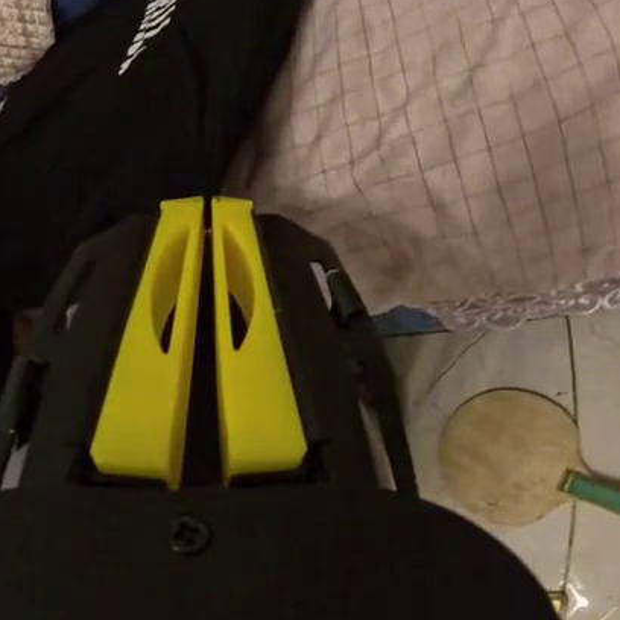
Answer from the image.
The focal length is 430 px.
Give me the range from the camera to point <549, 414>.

0.678 m, roughly.

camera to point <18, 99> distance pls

I'd say 0.787 m.

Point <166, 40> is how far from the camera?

About 0.372 m from the camera.

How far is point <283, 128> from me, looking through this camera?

The camera is 0.262 m from point <283, 128>.

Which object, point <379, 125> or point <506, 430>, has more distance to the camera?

Point <506, 430>, I'd say.

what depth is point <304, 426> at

Roughly 0.072 m.

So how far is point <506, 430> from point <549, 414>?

Just about 0.076 m.

